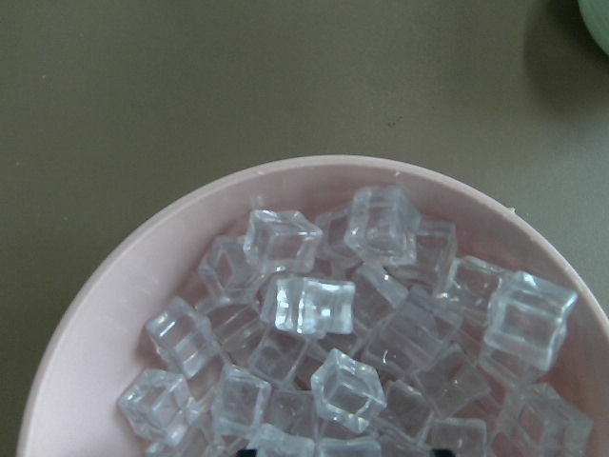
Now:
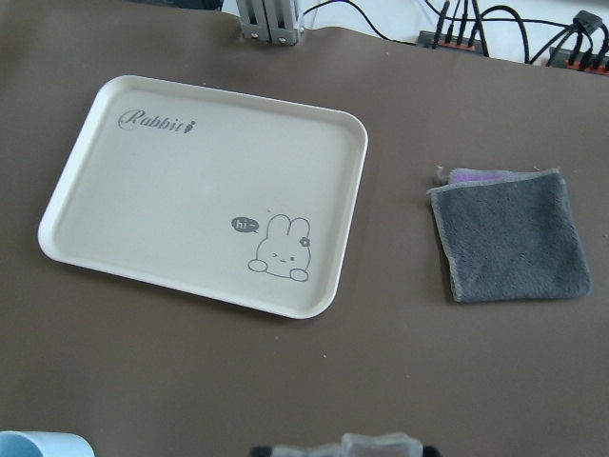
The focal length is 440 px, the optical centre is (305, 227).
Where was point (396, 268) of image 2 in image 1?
out of view
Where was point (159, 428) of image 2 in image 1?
out of view
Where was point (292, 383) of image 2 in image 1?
out of view
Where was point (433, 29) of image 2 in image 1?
out of view
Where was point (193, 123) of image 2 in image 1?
out of view
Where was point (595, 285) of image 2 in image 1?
out of view
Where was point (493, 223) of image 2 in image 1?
out of view
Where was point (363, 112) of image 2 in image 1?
out of view
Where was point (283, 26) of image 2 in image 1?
out of view
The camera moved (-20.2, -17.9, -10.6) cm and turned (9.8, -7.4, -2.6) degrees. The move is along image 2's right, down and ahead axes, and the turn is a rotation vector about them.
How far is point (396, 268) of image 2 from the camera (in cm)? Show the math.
Same point in image 1: out of view, so can't triangulate
Depth by eye ≈ 41.8 cm
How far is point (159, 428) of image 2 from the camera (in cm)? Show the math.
Same point in image 1: out of view, so can't triangulate
Depth by eye ≈ 38.7 cm
